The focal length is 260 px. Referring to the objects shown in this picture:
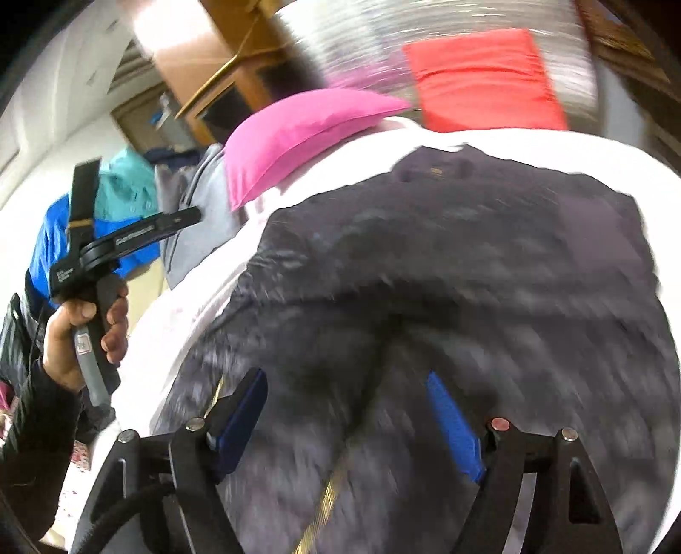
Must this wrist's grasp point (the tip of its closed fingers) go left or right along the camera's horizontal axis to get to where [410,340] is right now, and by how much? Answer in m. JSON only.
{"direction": "right", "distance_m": 0.049}

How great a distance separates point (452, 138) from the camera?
44.1 centimetres

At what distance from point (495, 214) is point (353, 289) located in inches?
6.84

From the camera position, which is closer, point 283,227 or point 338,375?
point 338,375

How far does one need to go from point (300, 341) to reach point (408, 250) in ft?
0.443

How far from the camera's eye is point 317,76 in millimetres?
701

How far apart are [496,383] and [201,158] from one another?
975 millimetres

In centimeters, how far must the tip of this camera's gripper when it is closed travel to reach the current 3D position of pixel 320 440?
7.5

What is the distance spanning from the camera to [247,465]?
17.0 centimetres

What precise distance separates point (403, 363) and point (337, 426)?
6.5 cm

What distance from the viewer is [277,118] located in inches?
16.43

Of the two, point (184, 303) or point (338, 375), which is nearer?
point (338, 375)

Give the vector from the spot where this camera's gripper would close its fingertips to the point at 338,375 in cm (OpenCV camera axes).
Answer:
(-0.5, 2.3, 6.8)

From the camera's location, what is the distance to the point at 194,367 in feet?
0.925

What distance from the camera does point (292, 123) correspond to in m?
0.400

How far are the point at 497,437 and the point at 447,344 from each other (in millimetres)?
114

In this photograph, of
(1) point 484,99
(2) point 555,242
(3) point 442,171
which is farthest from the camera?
(1) point 484,99

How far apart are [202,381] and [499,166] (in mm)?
476

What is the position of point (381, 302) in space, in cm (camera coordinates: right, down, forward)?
(3.3, 0.3, 22.7)

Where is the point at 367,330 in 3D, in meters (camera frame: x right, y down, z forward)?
(0.019, 0.026, 0.215)

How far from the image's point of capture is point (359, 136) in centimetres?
46.4

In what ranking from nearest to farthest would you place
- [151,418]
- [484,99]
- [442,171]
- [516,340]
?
[516,340], [151,418], [442,171], [484,99]

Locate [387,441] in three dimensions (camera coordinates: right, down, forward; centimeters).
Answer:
(2.7, 8.9, 14.6)

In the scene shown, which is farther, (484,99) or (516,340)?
(484,99)

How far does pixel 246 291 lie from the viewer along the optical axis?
0.329 m

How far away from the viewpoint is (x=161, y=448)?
61 mm

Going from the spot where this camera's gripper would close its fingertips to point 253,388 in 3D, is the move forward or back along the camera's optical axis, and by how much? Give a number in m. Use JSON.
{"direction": "back", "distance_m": 0.034}
